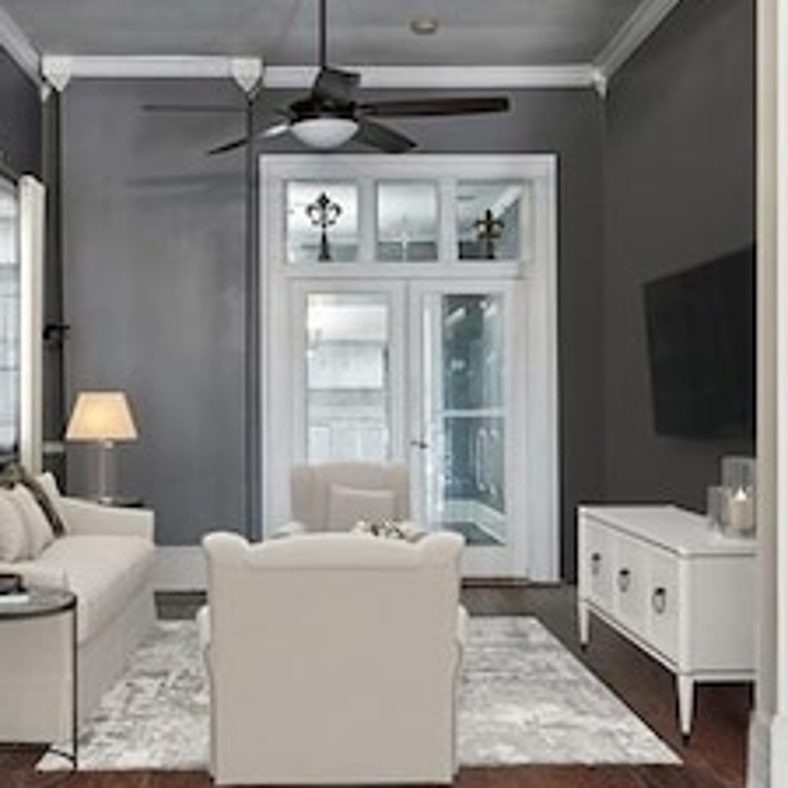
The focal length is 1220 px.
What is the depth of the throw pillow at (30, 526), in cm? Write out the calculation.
Opposite edges: (19, 483), (42, 554)
Real size ≈ 33.4 cm
Apparent size = √((42 - 19)² + (554 - 483)²) = 75 px
Depth = focal length · real size / apparent size = 1220 · 33.4 / 75 = 543.3 cm
